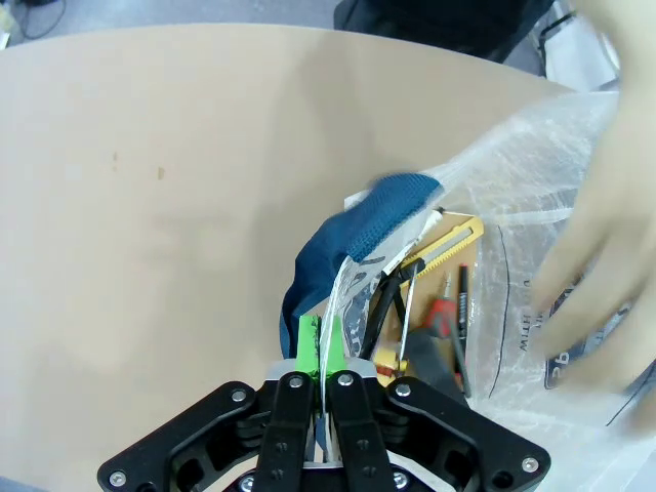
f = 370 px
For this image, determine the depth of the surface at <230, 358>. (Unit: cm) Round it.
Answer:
I'd say 37 cm.
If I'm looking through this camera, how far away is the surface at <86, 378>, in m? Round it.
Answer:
Roughly 0.34 m from the viewpoint.
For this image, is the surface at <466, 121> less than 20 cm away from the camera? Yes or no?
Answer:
no
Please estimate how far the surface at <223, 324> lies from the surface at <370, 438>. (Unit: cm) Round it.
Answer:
Just about 31 cm.
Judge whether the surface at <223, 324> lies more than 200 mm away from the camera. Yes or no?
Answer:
yes
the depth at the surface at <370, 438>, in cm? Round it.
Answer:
Roughly 8 cm from the viewpoint.
